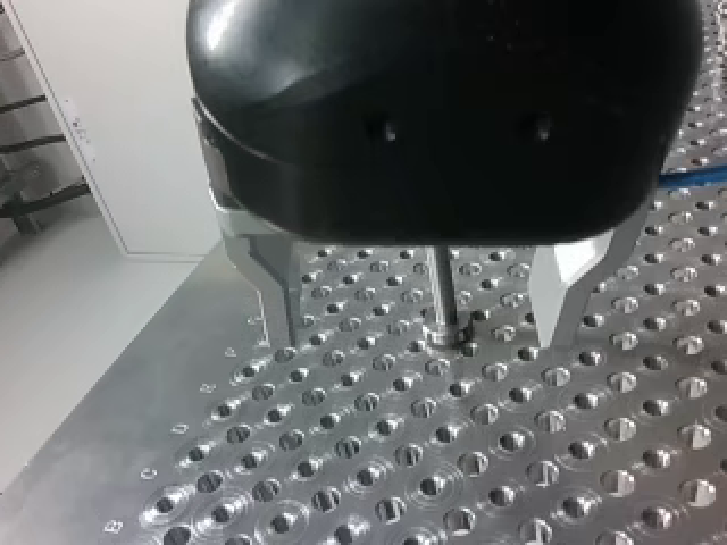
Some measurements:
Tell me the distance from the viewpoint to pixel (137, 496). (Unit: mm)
Looks like 219 millimetres.
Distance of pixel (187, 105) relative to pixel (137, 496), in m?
I'd say 1.353 metres.
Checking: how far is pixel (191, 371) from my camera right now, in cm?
The camera is 26.7 centimetres from pixel (191, 371).
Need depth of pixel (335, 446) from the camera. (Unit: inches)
It's about 8.7 inches away.
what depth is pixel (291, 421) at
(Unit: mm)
I'd say 234 millimetres.
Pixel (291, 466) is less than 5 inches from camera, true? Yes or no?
No.
